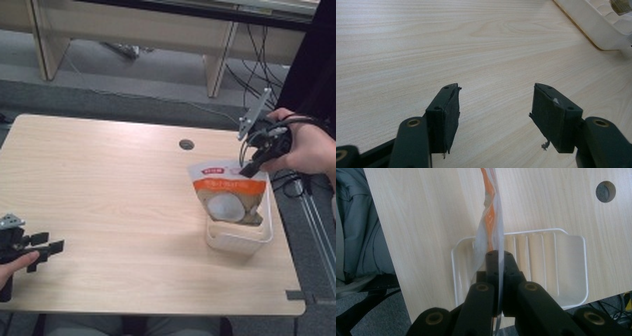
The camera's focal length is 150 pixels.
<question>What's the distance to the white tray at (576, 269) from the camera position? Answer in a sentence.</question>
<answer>Looking through the camera, the white tray at (576, 269) is about 0.286 meters away.</answer>
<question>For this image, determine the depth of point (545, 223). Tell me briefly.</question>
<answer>The camera depth at point (545, 223) is 0.350 meters.</answer>
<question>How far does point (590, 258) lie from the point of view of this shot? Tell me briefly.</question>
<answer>The depth of point (590, 258) is 0.365 meters.</answer>
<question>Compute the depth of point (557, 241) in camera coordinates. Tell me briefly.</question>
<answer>The distance between the lens and point (557, 241) is 0.322 meters.</answer>
